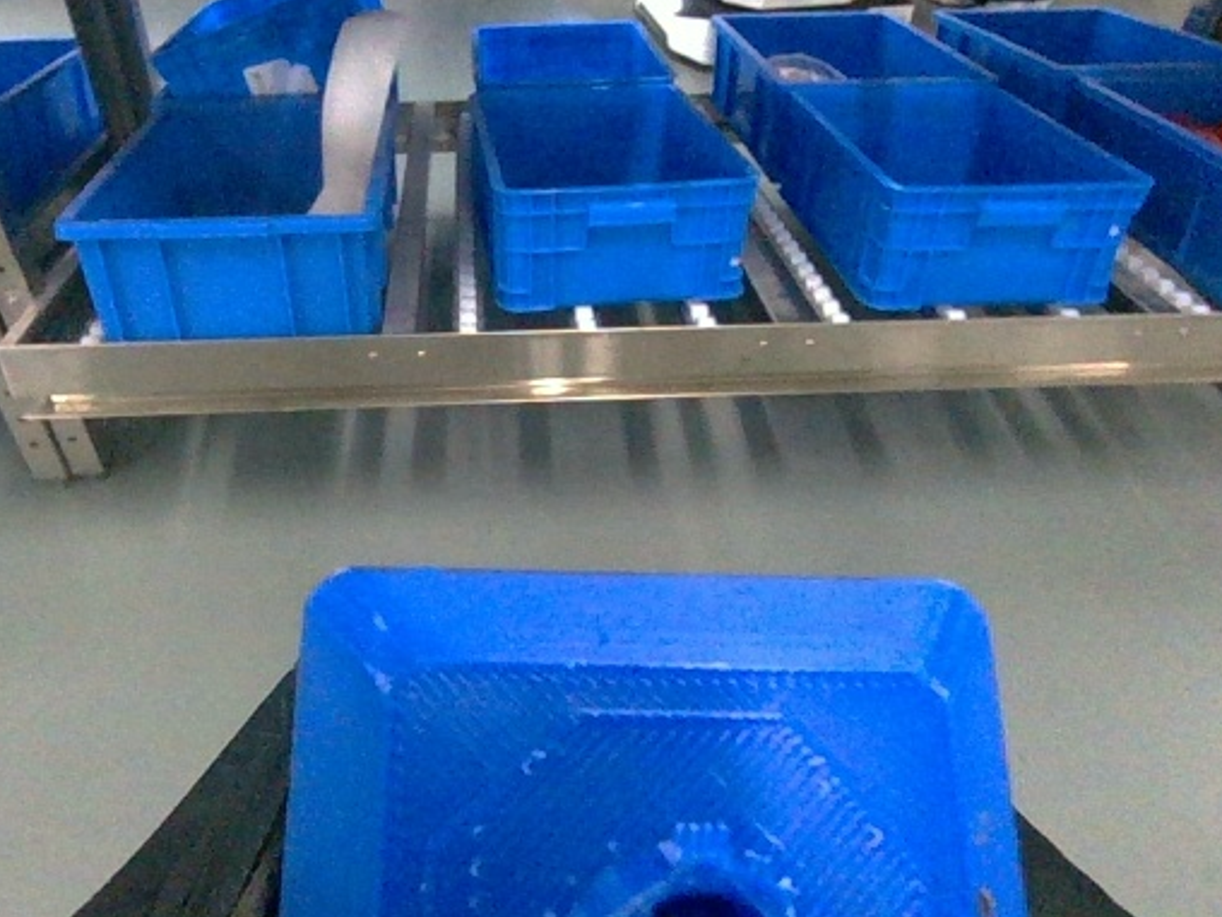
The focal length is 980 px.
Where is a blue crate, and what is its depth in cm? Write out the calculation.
Location: (566, 776)
Edge pixels: (292, 774), (1006, 774)
Apparent size = 1006 - 292 = 714 px
Real size ≈ 4.8 cm
Depth = focal length × real size / apparent size = 980 × 4.8 / 714 = 6.6 cm
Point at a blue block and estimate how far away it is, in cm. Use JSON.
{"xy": [881, 191], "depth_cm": 116.2}
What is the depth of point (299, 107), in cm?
145.7
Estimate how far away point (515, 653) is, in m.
0.063
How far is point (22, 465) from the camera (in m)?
1.524
